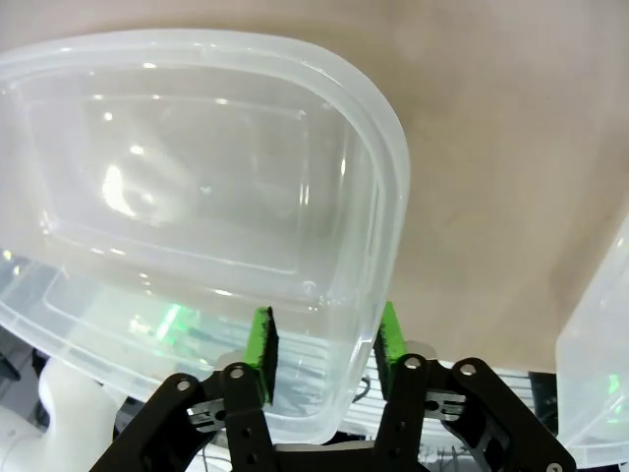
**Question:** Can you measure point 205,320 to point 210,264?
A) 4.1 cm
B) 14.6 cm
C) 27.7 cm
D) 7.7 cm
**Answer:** A)

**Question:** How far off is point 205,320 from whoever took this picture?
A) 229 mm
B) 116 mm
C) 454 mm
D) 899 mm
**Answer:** A)

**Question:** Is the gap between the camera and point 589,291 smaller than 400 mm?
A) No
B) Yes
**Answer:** B)

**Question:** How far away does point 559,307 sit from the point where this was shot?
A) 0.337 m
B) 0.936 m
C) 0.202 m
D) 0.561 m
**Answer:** C)

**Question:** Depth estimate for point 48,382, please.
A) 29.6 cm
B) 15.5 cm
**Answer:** A)

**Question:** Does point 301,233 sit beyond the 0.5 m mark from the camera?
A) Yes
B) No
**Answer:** B)

